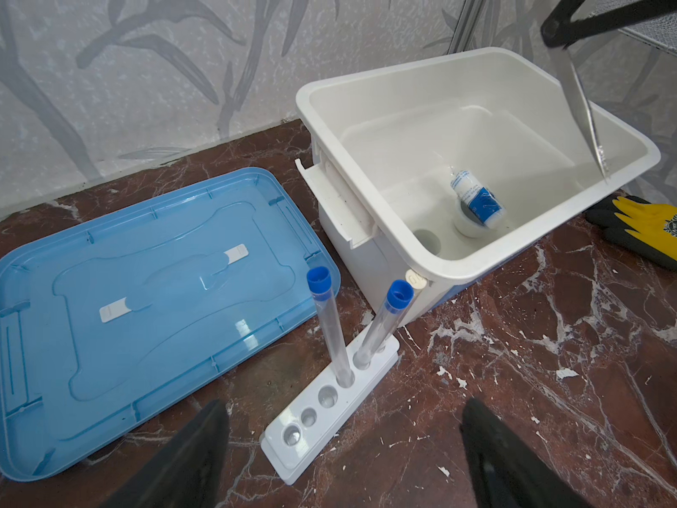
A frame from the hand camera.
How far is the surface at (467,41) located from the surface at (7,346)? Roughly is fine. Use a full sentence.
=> The direct distance between the surface at (467,41) and the surface at (7,346) works out to 96cm.
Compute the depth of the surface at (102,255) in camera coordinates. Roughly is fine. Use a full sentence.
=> The camera is separated from the surface at (102,255) by 36cm.
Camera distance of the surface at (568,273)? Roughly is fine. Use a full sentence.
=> From the lens, the surface at (568,273) is about 41cm away.
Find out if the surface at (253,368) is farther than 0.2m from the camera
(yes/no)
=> Yes.
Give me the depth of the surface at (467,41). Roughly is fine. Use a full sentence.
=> The distance from the camera to the surface at (467,41) is 69cm.
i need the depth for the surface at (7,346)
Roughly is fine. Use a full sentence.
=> The distance from the camera to the surface at (7,346) is 29cm.
